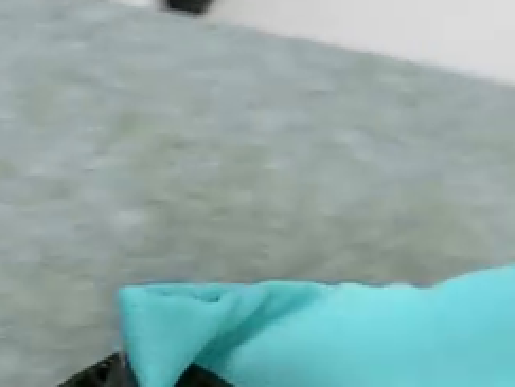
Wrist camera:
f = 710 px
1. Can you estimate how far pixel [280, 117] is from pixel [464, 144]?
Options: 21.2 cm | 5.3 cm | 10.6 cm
10.6 cm
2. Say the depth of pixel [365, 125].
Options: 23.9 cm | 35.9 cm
35.9 cm
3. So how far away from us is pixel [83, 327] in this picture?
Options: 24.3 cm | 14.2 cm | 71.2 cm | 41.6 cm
24.3 cm
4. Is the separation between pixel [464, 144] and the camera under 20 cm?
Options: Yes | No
No
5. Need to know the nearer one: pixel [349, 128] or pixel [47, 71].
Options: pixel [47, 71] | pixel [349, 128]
pixel [47, 71]
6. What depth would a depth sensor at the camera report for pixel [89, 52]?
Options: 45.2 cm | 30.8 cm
30.8 cm
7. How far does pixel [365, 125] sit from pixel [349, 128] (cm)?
1.1 cm
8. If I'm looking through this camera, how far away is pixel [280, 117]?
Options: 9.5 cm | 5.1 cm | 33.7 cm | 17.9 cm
33.7 cm
